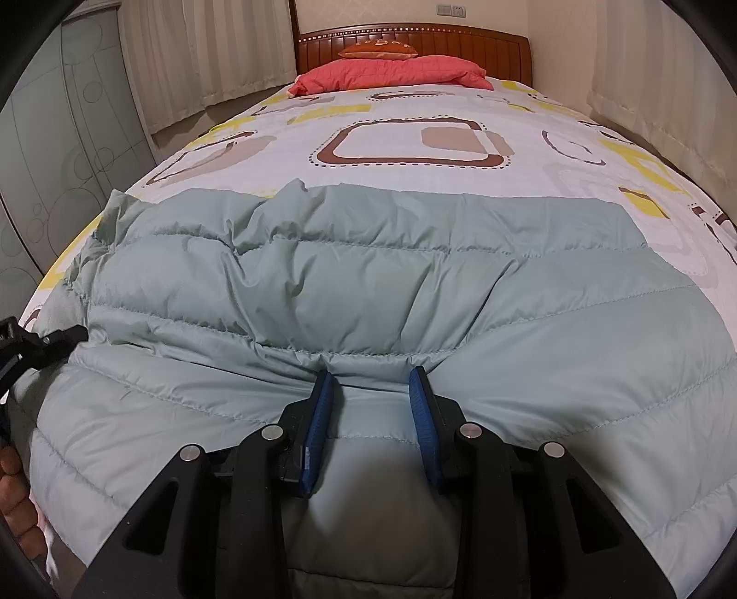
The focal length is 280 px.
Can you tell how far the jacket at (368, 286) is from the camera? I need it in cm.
It's about 11.2 cm away.
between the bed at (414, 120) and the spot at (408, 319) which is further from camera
That's the bed at (414, 120).
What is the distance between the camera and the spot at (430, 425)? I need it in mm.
Roughly 79 mm.
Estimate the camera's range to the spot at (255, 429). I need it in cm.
About 9.6 cm.
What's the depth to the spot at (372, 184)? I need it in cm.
Approximately 25.0 cm.
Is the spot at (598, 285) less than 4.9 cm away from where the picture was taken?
no
